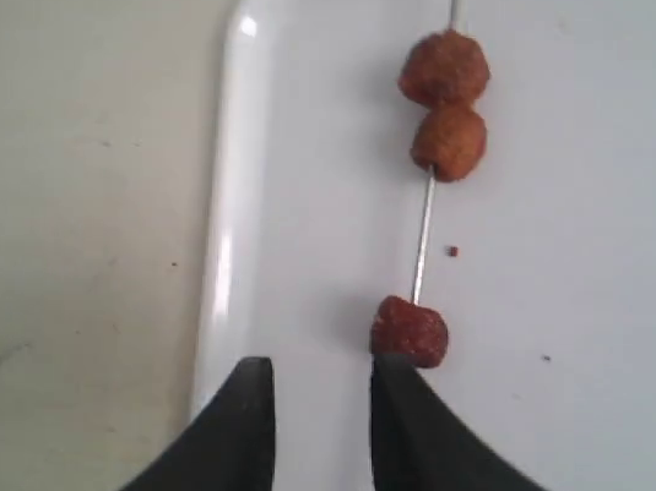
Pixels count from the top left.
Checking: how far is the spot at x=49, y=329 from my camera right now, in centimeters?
The depth is 30.0 cm.
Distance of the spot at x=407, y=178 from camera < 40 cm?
Yes.
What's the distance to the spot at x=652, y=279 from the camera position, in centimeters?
The depth is 17.2 cm.
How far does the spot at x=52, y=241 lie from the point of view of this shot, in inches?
I'd estimate 12.0 in.
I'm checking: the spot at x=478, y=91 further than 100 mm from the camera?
Yes.
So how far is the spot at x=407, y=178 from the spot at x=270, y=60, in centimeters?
Just about 7.9 cm.
